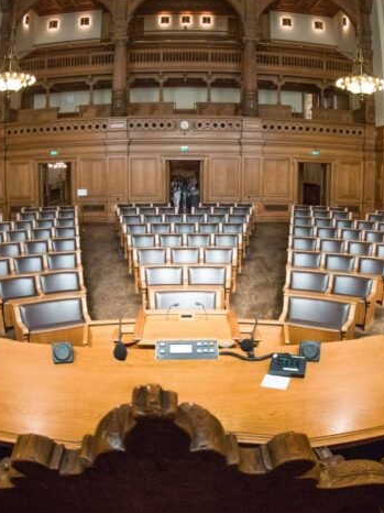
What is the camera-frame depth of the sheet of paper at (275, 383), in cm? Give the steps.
Edge pixels: (261, 380), (289, 384)
Actual span parallel to the image plane ≈ 13.4 cm
Span in the image = √((289 - 261)² + (384 - 380)²) = 28 px
Focal length ≈ 410 px
Depth = focal length × actual span / span in the image = 410 × 13.4 / 28 = 196.2 cm
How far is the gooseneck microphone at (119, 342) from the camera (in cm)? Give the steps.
Edge pixels: (120, 318), (120, 361)
Actual span parallel to the image plane ≈ 22.9 cm
Span in the image = 361 - 318 = 43 px
Depth = focal length × actual span / span in the image = 410 × 22.9 / 43 = 218.3 cm
